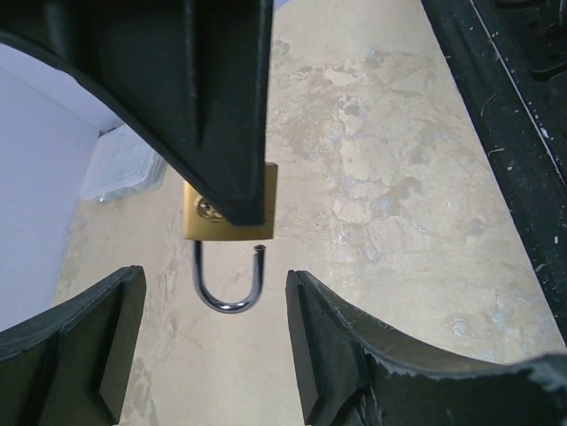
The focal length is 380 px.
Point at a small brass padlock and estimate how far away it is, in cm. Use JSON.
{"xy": [205, 225], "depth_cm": 15.0}
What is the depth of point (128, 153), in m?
0.650
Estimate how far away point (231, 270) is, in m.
0.431
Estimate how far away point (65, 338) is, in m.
0.080
